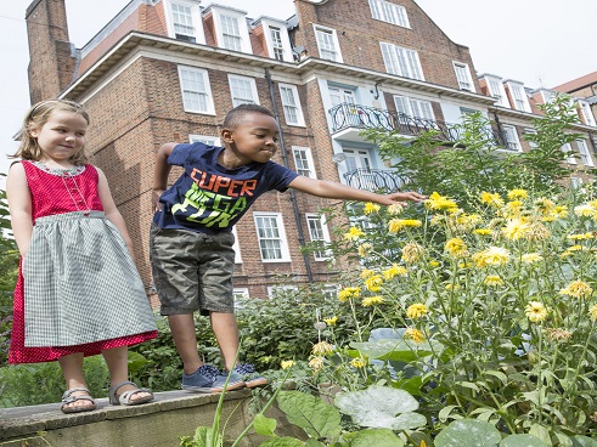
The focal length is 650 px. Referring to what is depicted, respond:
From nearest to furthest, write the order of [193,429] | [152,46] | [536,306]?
[536,306] < [193,429] < [152,46]

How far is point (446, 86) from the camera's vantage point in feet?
89.3

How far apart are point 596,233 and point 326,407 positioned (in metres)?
1.31

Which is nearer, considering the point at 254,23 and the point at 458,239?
the point at 458,239

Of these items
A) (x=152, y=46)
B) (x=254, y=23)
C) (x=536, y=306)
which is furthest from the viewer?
(x=254, y=23)

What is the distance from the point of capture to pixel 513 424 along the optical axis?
7.65 ft

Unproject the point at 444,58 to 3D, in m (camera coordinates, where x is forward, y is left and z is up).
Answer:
(28.57, -6.44, 7.27)

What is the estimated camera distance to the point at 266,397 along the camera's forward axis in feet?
9.15

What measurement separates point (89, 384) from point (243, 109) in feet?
6.18

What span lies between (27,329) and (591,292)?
80.6 inches

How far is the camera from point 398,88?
83.7 ft

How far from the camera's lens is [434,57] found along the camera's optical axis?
28.2m

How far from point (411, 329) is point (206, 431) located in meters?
0.78

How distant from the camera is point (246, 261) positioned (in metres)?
19.4

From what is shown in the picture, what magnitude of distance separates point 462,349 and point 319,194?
1.17m

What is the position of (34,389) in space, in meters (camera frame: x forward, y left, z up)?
(3.62, 1.43, -0.90)

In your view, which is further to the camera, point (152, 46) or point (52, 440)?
point (152, 46)

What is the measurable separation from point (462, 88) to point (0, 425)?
28.8 metres

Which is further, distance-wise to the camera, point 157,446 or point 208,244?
point 208,244

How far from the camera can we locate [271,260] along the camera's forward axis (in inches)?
794

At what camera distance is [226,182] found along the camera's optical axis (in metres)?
3.13

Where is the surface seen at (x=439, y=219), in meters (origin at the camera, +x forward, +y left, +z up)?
(2.83, -0.62, 0.02)

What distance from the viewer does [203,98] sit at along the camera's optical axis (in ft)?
67.5
